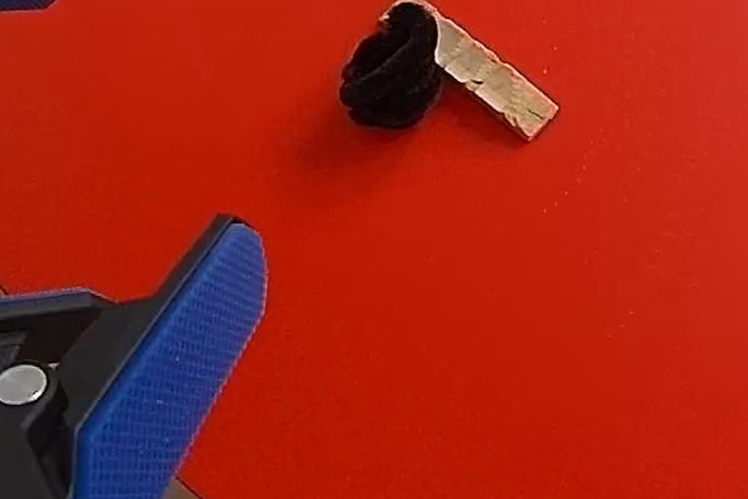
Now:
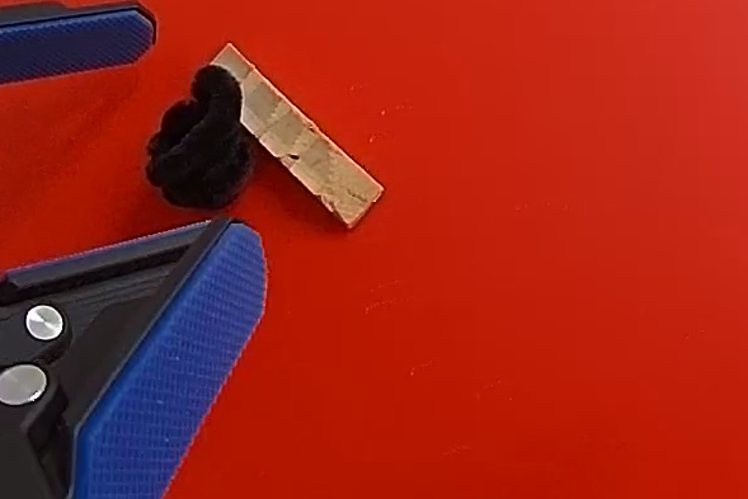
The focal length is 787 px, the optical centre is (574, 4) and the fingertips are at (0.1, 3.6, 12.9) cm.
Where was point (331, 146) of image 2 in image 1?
[513, 72]
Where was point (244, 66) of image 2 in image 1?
[428, 7]
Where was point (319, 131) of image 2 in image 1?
[501, 61]
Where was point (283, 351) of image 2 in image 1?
[465, 249]
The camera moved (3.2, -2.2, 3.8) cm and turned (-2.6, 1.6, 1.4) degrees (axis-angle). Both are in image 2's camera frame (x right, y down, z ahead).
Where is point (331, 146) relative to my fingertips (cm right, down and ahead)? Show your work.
In image 1: (513, 72)
Lens distortion: too large to triangulate
Depth by eye ~ 16.6 cm
Right of the camera ~ -5.4 cm
Down from the camera ~ 3.1 cm
Offset = (right, down, depth) - fingertips = (-5.4, 3.1, 16.6) - (0.1, 3.6, 12.9) = (-5.5, -0.5, 3.7) cm
Between the fingers? no
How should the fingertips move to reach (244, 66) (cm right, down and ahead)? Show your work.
In image 1: (428, 7)
Lens distortion: too large to triangulate
Depth by eye ~ 17.8 cm
Right of the camera ~ -8.0 cm
Down from the camera ~ 1.5 cm
Offset = (right, down, depth) - fingertips = (-8.0, 1.5, 17.8) - (0.1, 3.6, 12.9) = (-8.1, -2.1, 4.9) cm
Between the fingers? no
